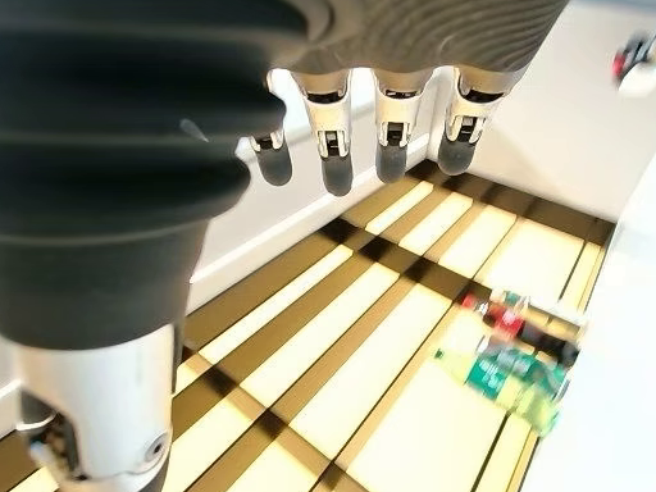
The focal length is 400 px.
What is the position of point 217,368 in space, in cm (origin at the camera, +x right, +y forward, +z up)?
(-23.7, 84.8, -26.0)

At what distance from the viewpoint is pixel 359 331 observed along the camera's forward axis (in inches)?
36.66

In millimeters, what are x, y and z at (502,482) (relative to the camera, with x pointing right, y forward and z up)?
(289, 632, -390)

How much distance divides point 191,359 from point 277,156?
78.7 centimetres

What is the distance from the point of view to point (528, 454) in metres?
0.660

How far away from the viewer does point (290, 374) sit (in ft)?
2.744

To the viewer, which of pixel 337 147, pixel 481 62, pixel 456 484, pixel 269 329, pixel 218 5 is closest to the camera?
pixel 218 5

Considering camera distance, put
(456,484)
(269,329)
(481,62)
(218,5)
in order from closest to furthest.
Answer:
(218,5) → (481,62) → (456,484) → (269,329)

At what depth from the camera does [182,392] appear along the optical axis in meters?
0.798

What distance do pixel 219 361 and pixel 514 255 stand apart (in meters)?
0.870

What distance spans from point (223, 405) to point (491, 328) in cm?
59.1

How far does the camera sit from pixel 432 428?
28.52 inches

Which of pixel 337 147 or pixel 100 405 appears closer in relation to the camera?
pixel 100 405

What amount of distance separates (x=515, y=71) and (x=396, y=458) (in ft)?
2.384

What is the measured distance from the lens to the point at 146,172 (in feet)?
0.157

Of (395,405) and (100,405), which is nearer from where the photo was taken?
(100,405)

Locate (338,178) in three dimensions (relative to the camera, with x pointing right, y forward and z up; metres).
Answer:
(0.005, 0.182, 0.030)

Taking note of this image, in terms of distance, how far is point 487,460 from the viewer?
2.180ft

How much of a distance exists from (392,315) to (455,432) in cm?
31.8

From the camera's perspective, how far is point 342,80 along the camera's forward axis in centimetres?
10.2

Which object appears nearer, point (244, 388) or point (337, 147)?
point (337, 147)

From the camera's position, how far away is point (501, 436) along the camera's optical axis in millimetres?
692

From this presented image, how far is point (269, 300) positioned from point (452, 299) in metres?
0.467
